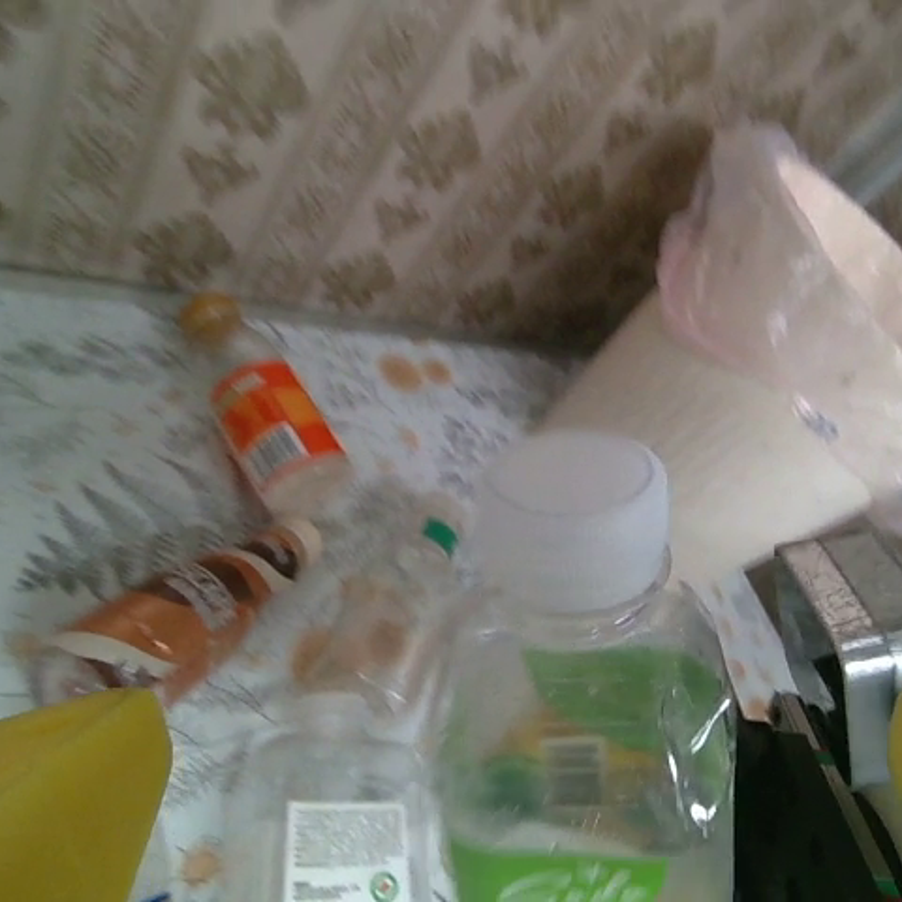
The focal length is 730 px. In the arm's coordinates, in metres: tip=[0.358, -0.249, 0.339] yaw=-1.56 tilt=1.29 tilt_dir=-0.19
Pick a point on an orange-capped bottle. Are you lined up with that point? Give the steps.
Orange-capped bottle: at (292, 459)
Where the gripper would land, going straight down: below the picture
Offset right in the picture ≈ 0.014 m
Offset up in the picture ≈ 0.257 m
Picture right, in the arm's axes = (cos(yaw), sin(yaw)) = (cos(-1.56), sin(-1.56)) = (0.011, -1.000)
Picture up, in the arm's axes = (-sin(yaw), cos(yaw)) = (1.000, 0.011)
Move = offset right × picture right + offset up × picture up = 0.014 × (0.011, -1.000) + 0.257 × (1.000, 0.011) = (0.257, -0.011) m
Goal = tip + move = (0.358, -0.249) + (0.257, -0.011) = (0.615, -0.260) m
Length of the move = √(0.257² + (-0.011)²) = 0.257 m
Lined up (within 0.02 m)? 0.257 ≥ 0.02, so no
